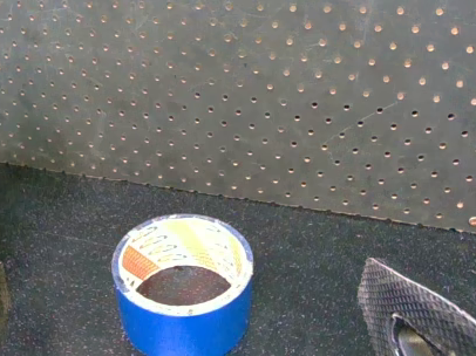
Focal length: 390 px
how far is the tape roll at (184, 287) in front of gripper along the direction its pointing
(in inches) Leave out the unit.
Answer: 5.4
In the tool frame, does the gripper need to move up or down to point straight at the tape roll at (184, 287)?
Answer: down
